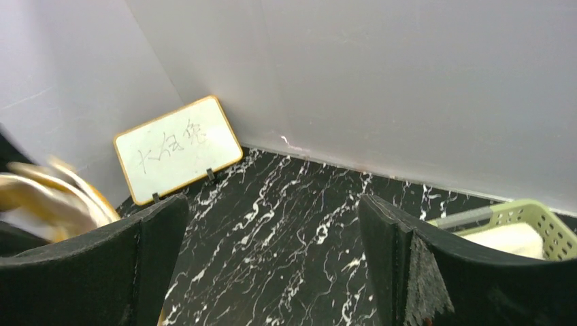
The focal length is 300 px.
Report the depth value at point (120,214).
~0.779 m

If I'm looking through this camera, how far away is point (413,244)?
~0.087 m

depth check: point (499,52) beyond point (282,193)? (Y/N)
N

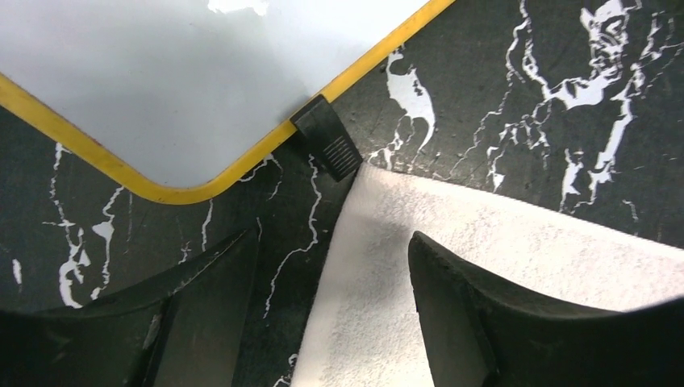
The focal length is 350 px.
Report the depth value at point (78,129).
~0.090 m

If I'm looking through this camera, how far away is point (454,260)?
~0.110 m

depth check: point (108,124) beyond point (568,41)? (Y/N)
N

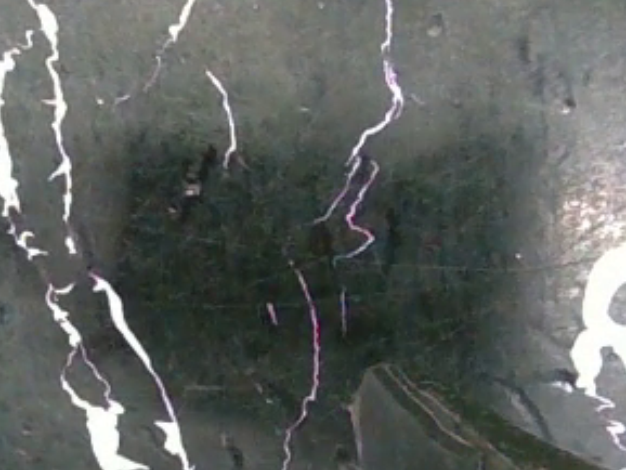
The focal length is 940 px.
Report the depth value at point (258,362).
~0.166 m

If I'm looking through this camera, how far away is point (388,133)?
~0.151 m

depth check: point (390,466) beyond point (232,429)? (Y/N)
N

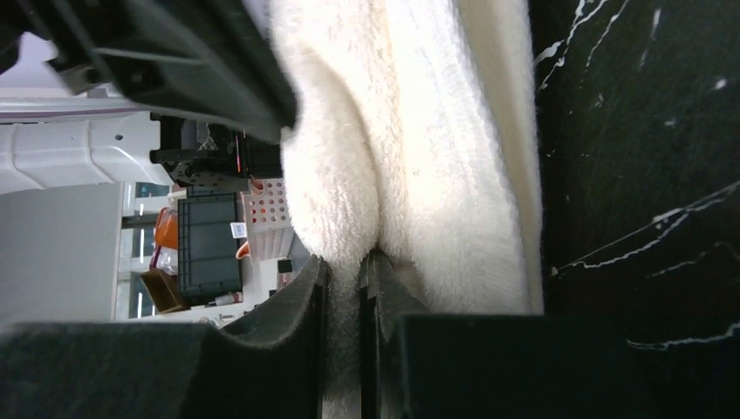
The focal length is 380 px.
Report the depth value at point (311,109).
~0.126 m

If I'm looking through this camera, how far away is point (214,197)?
~2.445 m

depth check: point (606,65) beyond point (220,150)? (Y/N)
N

